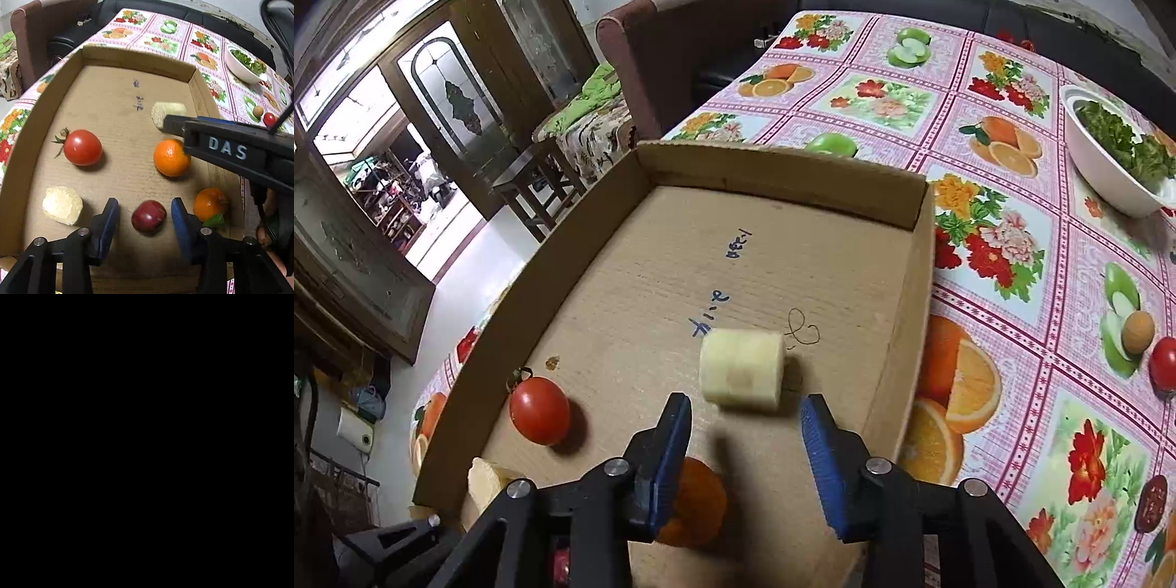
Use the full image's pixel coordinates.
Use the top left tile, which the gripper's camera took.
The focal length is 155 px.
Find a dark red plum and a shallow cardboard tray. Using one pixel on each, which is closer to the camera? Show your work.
Dark red plum: pixel (149, 216), depth ~ 11.4 cm
Shallow cardboard tray: pixel (112, 60), depth ~ 21.5 cm
Depths: 11.4 < 21.5
Closer to the camera: dark red plum
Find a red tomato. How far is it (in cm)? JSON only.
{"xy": [82, 147], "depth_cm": 12.0}
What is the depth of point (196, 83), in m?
0.23
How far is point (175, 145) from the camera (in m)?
0.14
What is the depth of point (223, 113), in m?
0.23
